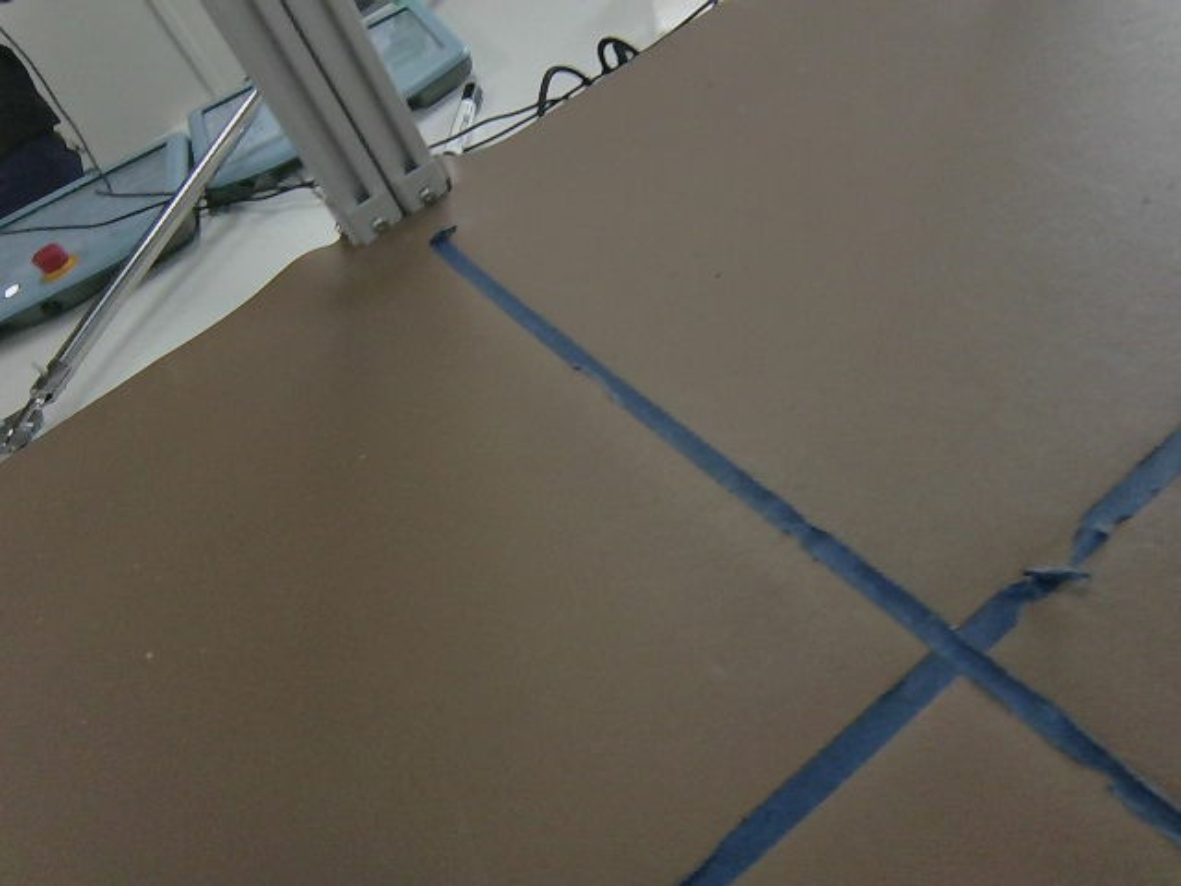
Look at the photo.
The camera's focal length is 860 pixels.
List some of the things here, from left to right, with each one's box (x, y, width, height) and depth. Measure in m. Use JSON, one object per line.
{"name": "aluminum extrusion post", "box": [203, 0, 247, 244], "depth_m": 0.412}
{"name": "blue tape strip", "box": [432, 229, 749, 615], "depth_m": 0.213}
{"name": "blue tape strip", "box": [683, 572, 391, 314], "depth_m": 0.223}
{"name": "blue tape strip", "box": [1072, 428, 109, 139], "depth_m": 0.235}

